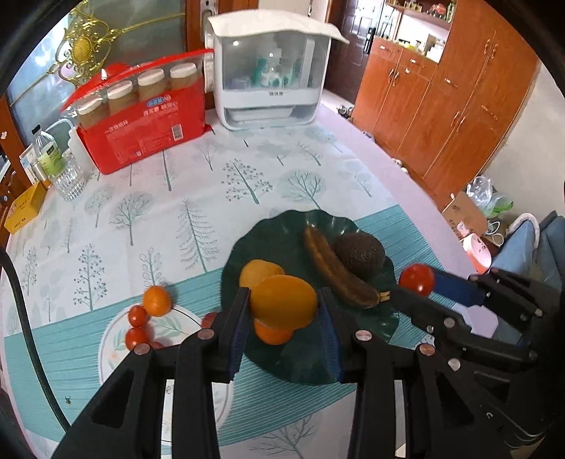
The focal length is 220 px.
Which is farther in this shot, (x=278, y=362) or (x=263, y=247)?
(x=263, y=247)

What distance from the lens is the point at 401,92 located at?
1.331 m

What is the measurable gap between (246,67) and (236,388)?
563 millimetres

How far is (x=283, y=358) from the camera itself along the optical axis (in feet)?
0.738

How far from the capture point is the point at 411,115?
136.3cm

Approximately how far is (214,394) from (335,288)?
203 millimetres

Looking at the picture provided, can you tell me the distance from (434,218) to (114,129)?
0.703 m

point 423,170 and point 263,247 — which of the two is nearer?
point 263,247

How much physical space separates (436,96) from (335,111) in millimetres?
1312

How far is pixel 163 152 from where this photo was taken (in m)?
0.422

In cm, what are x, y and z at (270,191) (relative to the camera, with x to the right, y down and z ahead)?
(-1.9, -8.5, 37.9)

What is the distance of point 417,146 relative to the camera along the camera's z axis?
1456 millimetres

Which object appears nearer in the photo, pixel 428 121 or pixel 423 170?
pixel 428 121

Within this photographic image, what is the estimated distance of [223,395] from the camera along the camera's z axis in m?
0.206

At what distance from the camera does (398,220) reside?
0.376m

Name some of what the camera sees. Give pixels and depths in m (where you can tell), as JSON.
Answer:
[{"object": "round white placemat", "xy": [117, 335], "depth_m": 0.219}, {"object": "tomato", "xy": [417, 279], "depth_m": 0.121}, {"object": "brown banana", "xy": [335, 272], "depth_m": 0.263}, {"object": "glass", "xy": [69, 174]}, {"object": "red jar pack", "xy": [145, 116], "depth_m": 0.323}, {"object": "yellow-orange lemon-shaped fruit", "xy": [283, 302], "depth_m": 0.106}]

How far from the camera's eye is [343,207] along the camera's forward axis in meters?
0.378

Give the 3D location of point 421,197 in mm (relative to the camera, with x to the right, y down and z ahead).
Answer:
(327, -99, 425)
